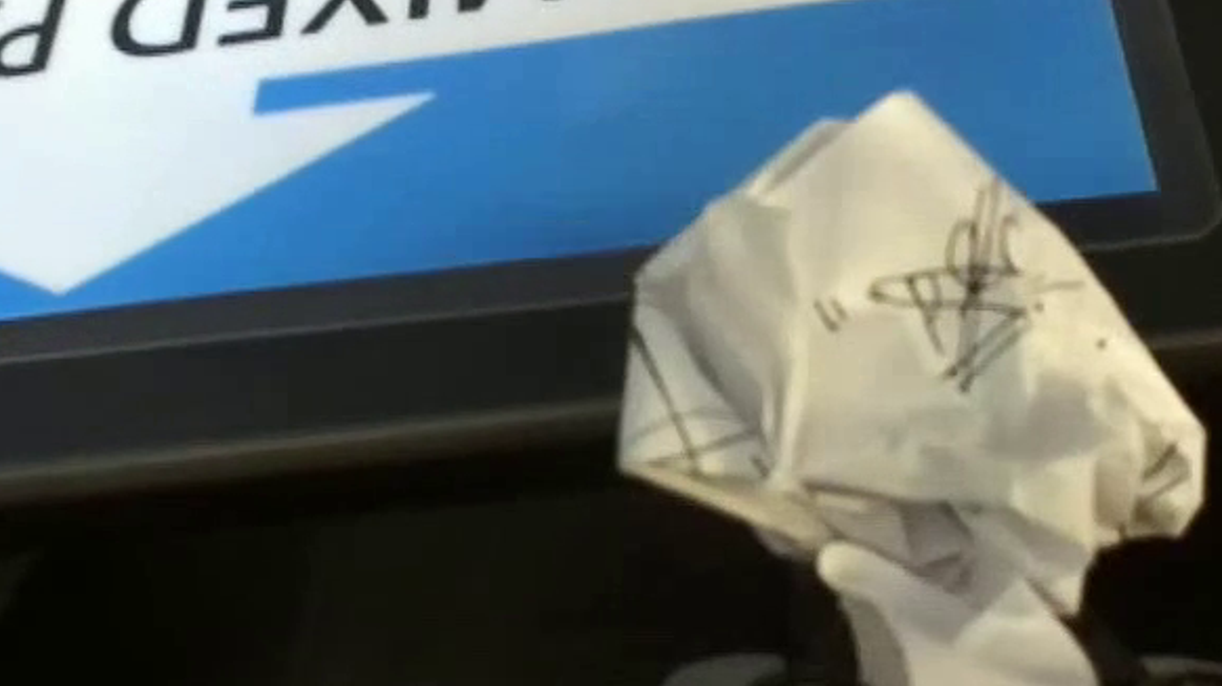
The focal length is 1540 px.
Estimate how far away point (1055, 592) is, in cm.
14.4
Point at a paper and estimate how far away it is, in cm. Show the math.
Position in the image: (899, 395)
Endpoints: (860, 640), (1174, 391)
Apparent size = √((1174 - 860)² + (640 - 391)²) = 401 px
Actual size ≈ 4.0 cm
Depth = focal length · actual size / apparent size = 1540 · 4.0 / 401 = 15.4 cm
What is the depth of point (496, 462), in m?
0.19
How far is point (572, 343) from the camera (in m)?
0.19
